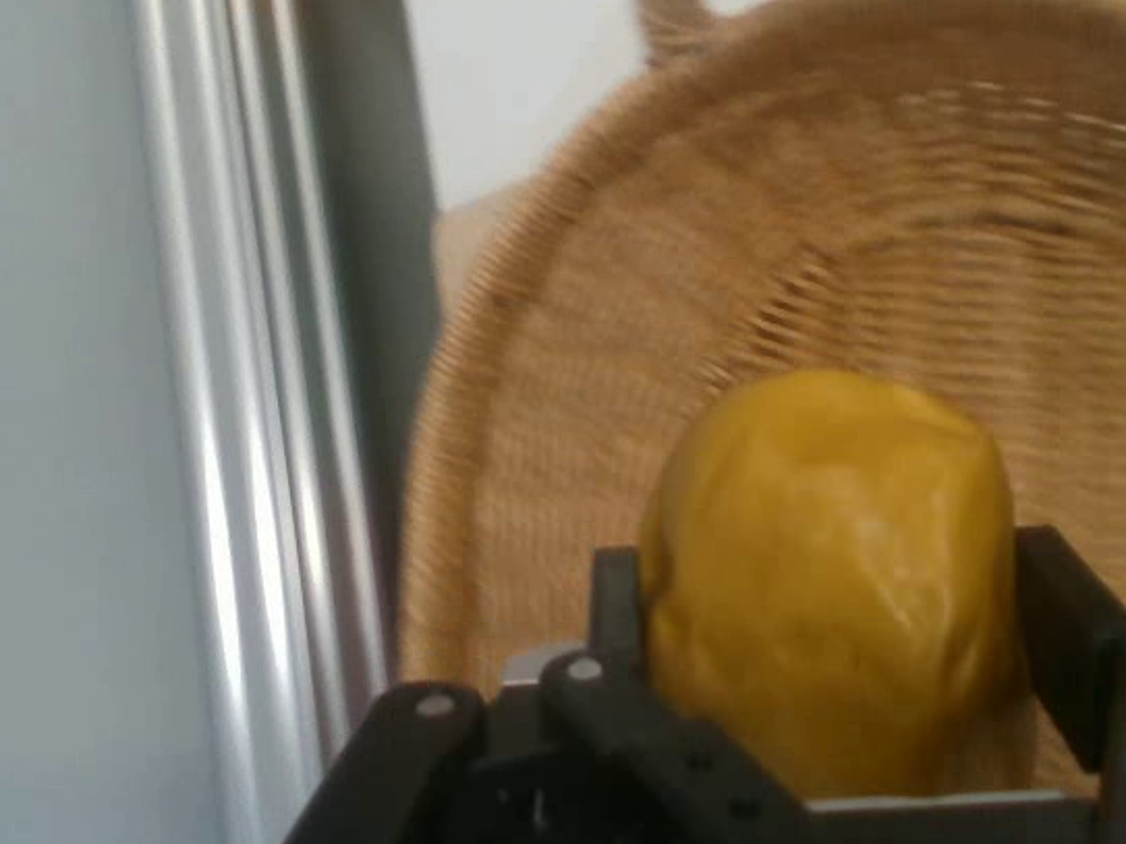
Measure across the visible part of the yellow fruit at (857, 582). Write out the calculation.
Real span ≈ 4.7 cm
Edge pixels: (646, 597), (1012, 572)
Span in pixels = √((1012 − 646)² + (597 − 572)²) = 367 px
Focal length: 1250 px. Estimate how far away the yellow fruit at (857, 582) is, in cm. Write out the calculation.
Distance from the camera = focal length × real span / span in pixels = 1250 × 4.7 / 367 = 16.0 cm
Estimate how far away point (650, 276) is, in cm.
36.5
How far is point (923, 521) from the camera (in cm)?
15.4
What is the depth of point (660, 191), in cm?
34.8
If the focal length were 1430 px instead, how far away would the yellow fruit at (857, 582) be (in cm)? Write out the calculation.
Distance from the camera = focal length × real span / span in pixels = 1430 × 4.7 / 367 = 18.3 cm
